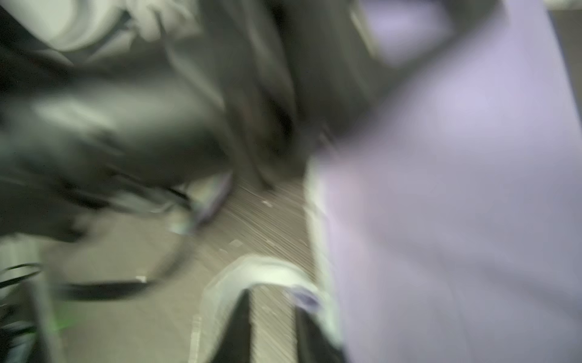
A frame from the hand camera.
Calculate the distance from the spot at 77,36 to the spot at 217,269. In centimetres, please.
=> 49.6 centimetres.
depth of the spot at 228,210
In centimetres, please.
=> 27.0 centimetres.
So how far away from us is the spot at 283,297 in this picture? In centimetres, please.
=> 19.8 centimetres.
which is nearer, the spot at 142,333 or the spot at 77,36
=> The spot at 142,333.
